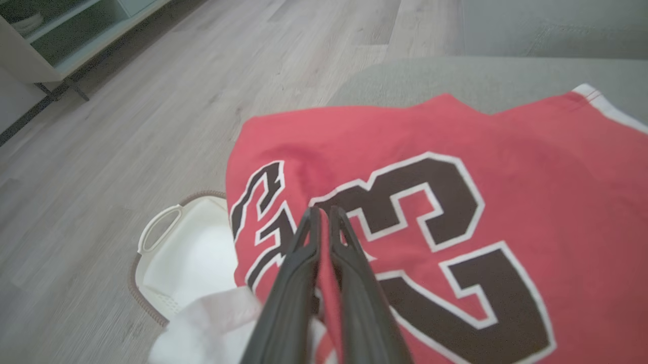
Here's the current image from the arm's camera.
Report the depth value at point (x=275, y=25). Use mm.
1330 mm
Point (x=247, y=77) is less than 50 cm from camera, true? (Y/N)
N
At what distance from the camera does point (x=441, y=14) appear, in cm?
108.4 cm
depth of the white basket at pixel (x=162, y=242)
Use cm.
49.1 cm
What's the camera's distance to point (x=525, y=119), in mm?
188 mm
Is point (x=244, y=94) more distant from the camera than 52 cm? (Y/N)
Y
